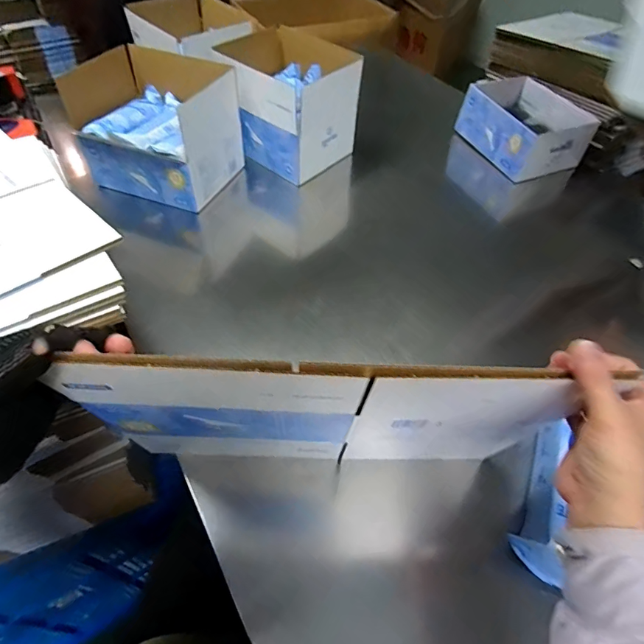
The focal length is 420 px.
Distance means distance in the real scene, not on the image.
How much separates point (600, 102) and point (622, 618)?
1232 millimetres

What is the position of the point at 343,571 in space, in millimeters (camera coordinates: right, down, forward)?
(41, 466, 790)

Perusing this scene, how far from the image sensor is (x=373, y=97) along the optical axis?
1.616 metres

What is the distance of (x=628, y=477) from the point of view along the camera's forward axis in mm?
256

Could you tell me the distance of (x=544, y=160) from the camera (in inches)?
40.57

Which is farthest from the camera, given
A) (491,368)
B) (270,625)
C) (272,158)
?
(272,158)

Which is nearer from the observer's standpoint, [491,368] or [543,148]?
[491,368]

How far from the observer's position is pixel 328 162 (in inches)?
39.97

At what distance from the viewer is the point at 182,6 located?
44.58 inches

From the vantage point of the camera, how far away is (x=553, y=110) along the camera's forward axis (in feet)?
3.746

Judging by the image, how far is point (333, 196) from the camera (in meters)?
1.110

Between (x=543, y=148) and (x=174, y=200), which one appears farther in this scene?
(x=543, y=148)

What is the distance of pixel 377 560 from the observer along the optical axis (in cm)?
76.2

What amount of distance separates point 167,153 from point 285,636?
0.913 meters

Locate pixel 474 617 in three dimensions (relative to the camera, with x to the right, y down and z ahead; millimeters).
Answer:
(209, 407, 582)

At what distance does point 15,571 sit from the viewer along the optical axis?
71.9cm

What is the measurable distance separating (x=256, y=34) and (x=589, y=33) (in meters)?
0.877

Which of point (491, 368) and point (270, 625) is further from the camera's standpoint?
point (270, 625)

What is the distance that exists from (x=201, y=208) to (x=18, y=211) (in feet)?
1.229

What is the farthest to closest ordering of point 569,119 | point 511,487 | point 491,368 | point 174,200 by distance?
1. point 569,119
2. point 174,200
3. point 511,487
4. point 491,368

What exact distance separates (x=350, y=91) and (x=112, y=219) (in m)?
0.618

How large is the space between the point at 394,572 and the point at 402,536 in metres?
0.059

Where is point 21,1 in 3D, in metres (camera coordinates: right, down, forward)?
(-1.224, -1.305, 1.719)
